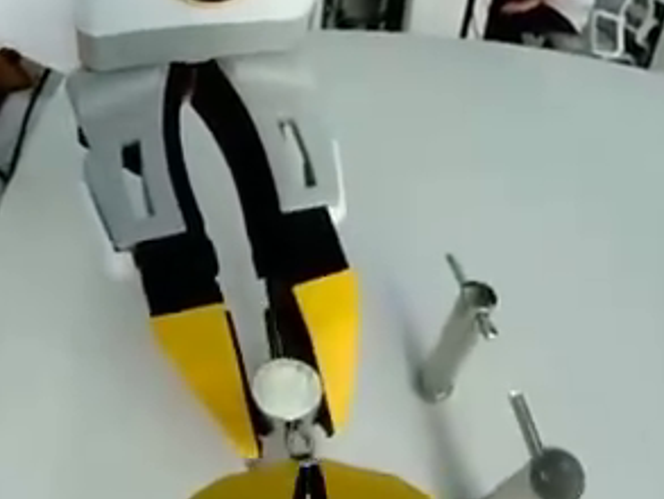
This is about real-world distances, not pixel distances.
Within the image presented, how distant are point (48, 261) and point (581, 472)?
0.843ft

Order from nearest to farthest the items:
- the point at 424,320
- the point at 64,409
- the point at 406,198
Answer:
the point at 64,409 < the point at 424,320 < the point at 406,198

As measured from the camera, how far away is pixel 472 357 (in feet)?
0.708

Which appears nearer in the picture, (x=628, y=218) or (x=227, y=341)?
(x=227, y=341)

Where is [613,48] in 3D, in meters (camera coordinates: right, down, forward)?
(1.493, -1.030, 2.038)

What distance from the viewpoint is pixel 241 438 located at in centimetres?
12.4

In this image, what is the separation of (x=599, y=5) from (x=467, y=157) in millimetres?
2436

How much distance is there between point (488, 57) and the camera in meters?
0.524

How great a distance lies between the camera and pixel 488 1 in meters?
1.924

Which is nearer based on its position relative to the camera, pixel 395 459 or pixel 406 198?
pixel 395 459

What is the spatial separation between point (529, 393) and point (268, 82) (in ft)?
0.570

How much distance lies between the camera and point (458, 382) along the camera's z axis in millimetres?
205

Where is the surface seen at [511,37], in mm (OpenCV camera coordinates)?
(899, -1029, 2081)

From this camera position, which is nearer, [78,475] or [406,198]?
[78,475]

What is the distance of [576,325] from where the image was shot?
9.33 inches

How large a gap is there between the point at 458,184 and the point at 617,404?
17.7 cm

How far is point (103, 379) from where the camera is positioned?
18.3cm

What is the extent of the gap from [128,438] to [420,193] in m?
0.223

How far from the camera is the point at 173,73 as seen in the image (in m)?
0.146

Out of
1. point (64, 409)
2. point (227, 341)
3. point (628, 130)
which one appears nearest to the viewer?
point (227, 341)

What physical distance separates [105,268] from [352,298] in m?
0.151

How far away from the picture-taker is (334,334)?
0.137 metres

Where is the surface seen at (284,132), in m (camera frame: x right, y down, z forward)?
(-0.015, -0.038, 0.151)
